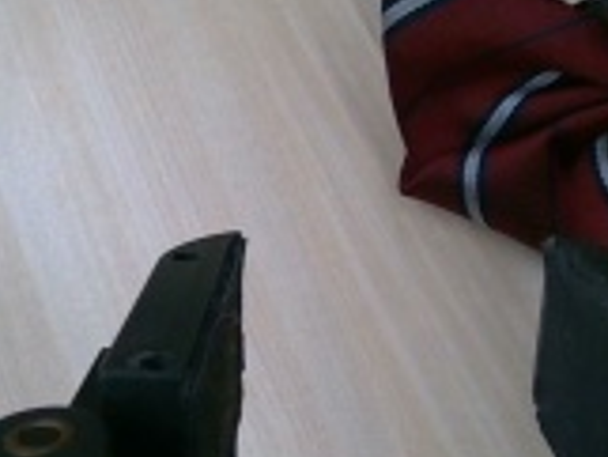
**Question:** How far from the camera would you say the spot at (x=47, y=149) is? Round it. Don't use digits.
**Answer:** twenty-three centimetres

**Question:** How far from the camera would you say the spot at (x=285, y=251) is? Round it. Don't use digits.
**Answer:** twenty-two centimetres

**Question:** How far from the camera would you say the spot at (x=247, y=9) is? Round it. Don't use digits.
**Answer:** twenty-three centimetres

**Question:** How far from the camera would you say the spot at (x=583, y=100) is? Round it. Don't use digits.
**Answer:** eighteen centimetres

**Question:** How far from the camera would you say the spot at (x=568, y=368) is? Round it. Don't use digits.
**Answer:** nine centimetres

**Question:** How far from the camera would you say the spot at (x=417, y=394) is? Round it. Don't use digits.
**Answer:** twenty centimetres

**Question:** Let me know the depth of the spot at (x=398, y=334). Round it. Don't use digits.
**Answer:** twenty-one centimetres

